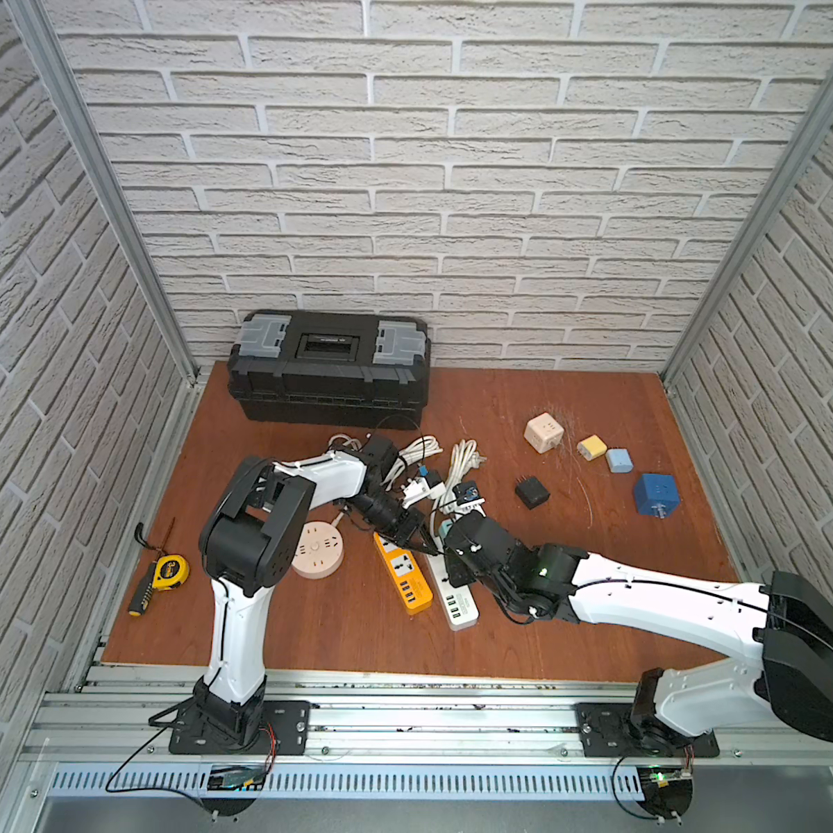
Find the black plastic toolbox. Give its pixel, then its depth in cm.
(323, 370), 100.0 cm
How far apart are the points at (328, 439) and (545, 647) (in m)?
0.57
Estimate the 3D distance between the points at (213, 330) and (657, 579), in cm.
104.4
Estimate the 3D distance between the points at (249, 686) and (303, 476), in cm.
28.8
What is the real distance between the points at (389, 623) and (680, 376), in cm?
92.4
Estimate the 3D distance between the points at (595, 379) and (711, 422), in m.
0.26
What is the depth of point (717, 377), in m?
1.09
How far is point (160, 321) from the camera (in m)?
1.11
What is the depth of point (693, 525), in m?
0.98
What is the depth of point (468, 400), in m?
1.18
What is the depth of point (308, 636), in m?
0.85
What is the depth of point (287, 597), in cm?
88.6
